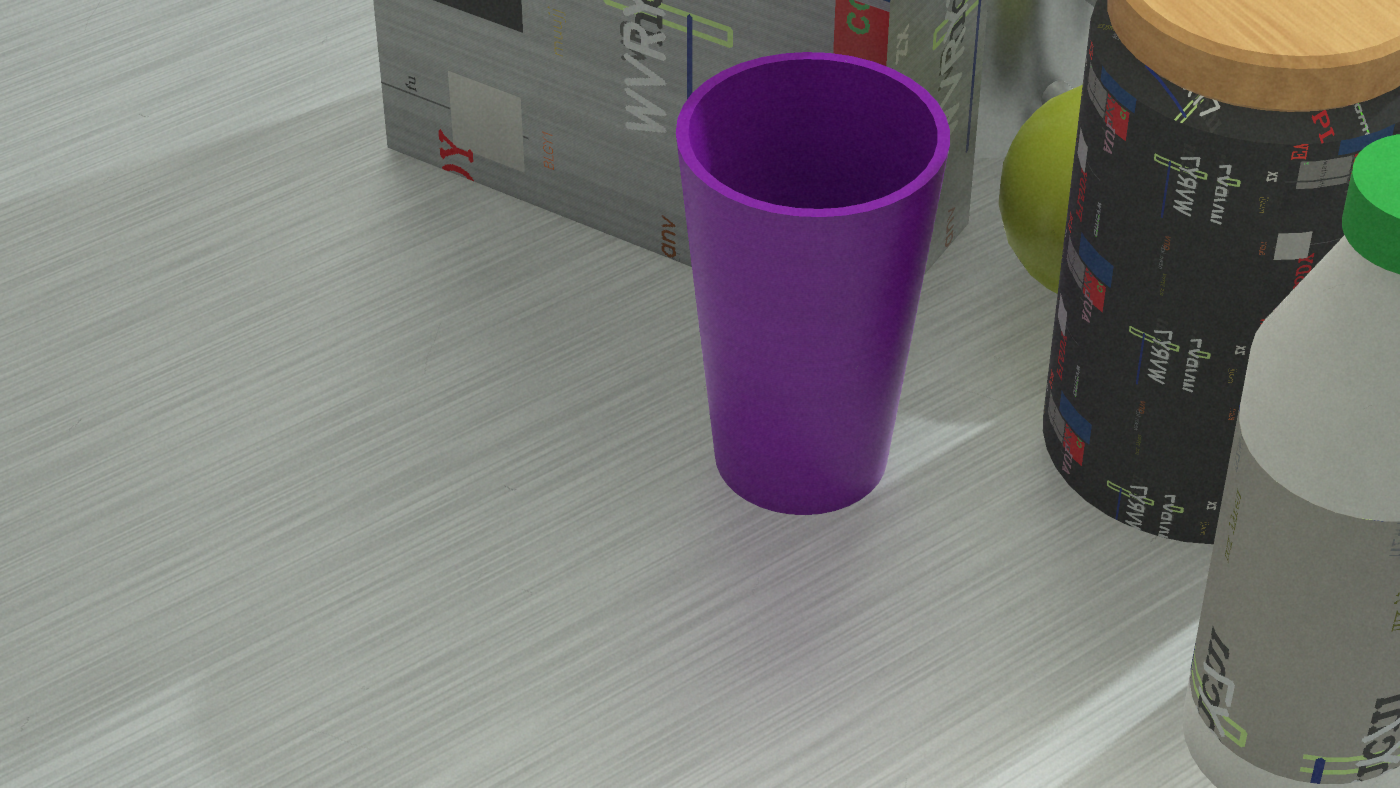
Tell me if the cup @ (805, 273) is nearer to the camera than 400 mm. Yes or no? no
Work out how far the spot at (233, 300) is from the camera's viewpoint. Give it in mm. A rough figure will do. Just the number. 753
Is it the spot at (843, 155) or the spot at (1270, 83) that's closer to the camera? spot at (1270, 83)
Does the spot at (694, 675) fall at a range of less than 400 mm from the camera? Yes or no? no
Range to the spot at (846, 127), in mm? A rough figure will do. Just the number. 667
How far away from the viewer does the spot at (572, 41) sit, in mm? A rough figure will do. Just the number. 734
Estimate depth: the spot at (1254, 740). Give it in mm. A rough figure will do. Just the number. 604
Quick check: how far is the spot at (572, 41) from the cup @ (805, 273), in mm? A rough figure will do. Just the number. 143
